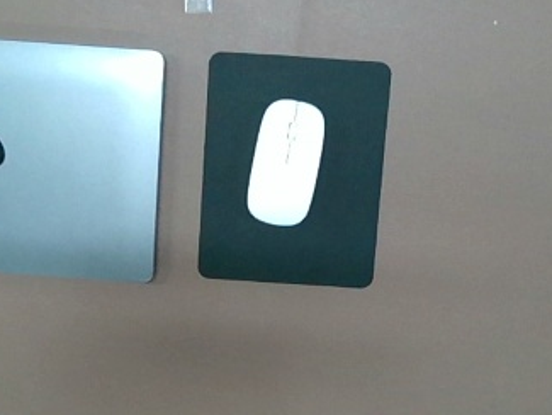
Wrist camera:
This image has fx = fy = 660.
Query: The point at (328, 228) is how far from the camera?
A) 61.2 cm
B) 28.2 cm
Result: A
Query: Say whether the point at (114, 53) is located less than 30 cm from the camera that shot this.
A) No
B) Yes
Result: A
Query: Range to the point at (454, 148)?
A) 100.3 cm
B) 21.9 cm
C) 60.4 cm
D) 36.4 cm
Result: C
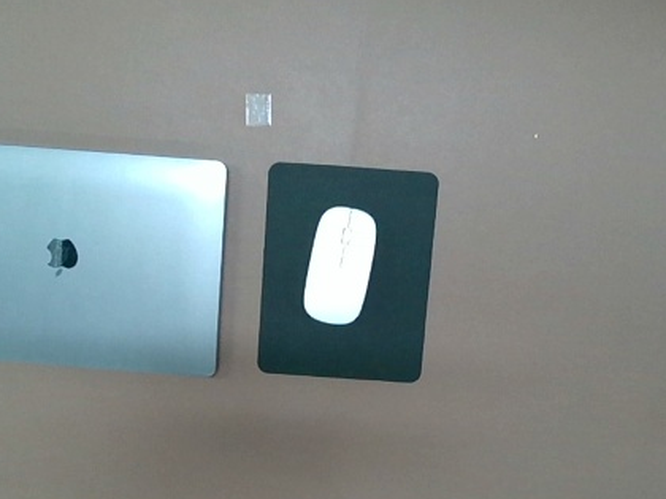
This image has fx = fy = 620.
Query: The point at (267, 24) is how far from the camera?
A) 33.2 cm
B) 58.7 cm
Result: B
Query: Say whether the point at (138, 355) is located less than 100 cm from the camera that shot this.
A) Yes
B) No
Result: A
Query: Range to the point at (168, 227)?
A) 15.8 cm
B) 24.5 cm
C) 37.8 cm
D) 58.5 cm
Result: D
